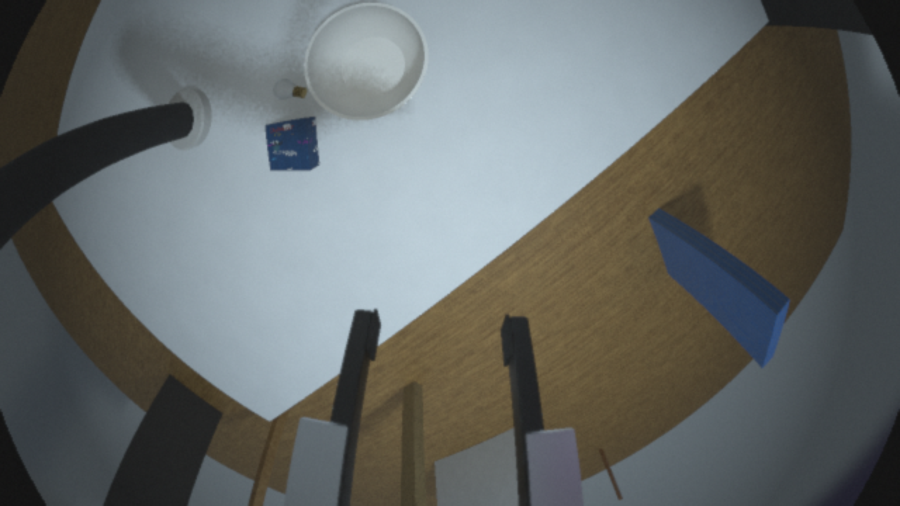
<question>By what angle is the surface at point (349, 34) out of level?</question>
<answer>55 deg</answer>
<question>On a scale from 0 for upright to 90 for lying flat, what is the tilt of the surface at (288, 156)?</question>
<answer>65 deg</answer>
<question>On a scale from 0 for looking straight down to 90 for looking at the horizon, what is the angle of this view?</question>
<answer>28 deg</answer>
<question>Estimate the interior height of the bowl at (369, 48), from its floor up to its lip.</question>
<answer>2.0 inches</answer>
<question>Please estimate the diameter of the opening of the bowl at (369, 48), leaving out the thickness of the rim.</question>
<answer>4.7 inches</answer>
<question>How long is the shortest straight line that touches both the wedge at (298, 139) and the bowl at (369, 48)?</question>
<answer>1.2 inches</answer>
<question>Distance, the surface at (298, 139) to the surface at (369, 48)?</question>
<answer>5.2 inches</answer>
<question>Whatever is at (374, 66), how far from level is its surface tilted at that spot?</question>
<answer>0 deg</answer>
